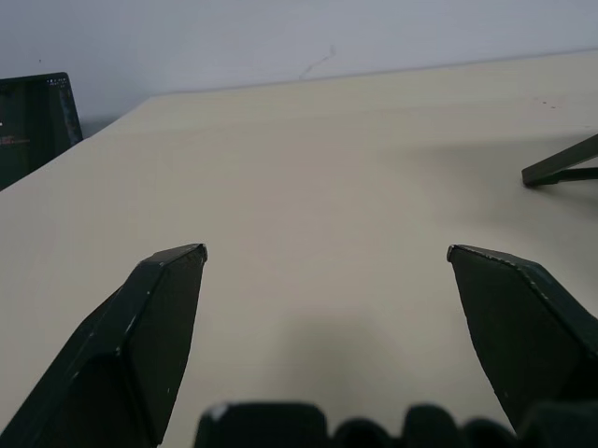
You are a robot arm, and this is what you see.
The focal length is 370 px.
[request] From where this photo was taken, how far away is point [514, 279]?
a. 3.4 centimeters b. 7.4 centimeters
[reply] b
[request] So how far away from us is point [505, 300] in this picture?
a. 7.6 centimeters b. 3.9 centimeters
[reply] a
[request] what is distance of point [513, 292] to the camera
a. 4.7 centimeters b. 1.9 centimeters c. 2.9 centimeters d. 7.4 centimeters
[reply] d
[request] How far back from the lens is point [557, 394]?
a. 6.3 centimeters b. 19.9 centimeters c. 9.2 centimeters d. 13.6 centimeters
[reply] a
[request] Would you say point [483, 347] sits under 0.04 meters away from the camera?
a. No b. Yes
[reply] a
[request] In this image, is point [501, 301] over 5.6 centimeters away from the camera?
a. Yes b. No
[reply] a
